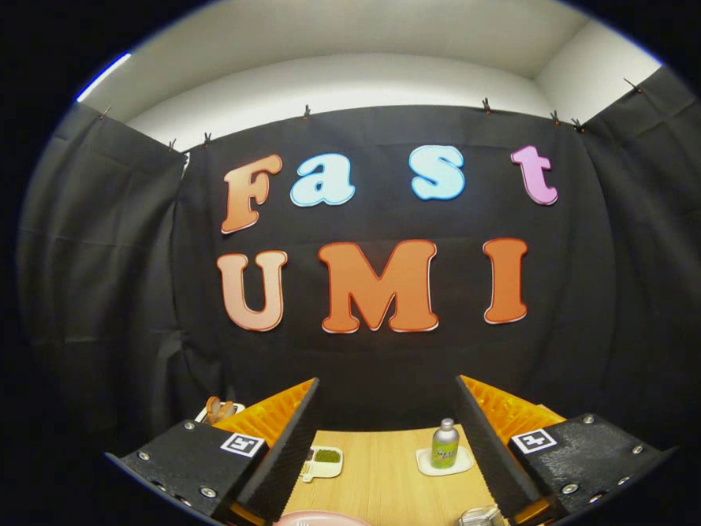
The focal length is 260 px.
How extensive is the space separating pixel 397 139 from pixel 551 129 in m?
0.76

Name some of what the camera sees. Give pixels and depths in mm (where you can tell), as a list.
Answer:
- wire cutlery holder [479, 524]
- small white dish [325, 462]: 474 mm
- white coaster [425, 467]: 418 mm

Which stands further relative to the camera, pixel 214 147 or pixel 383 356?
pixel 214 147

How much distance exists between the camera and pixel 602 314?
0.61m

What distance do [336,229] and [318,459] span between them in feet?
2.62

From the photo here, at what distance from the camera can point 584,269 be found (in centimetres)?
65.9

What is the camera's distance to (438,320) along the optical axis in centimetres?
73.6

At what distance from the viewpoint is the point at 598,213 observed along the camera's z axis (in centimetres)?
66.3

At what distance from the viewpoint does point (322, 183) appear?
87.8cm

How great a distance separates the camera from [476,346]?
2.302 feet

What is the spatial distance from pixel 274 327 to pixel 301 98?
1.25 m

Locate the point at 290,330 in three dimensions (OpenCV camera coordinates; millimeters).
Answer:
(-204, 254, 818)

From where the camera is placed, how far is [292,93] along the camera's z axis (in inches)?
43.16

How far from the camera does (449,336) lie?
722 mm

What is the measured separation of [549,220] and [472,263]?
0.37 metres

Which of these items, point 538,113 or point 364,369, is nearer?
point 364,369

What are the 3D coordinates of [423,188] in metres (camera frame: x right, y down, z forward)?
(0.236, -0.288, 0.810)

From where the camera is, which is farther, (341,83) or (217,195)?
(341,83)
